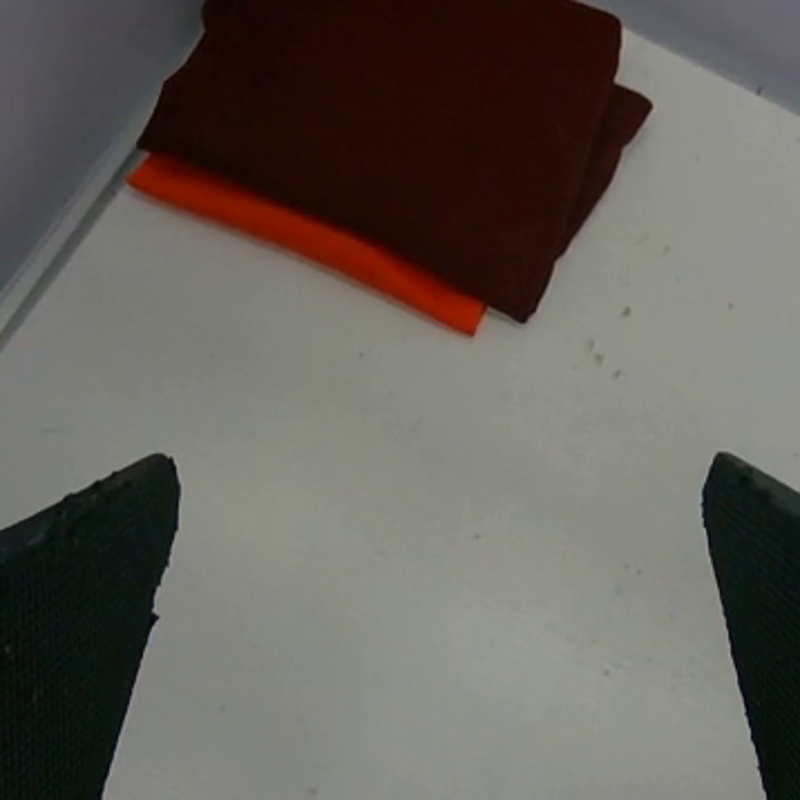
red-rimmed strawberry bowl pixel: Not in this picture
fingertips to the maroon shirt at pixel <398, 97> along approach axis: 16 inches
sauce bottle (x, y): Not visible
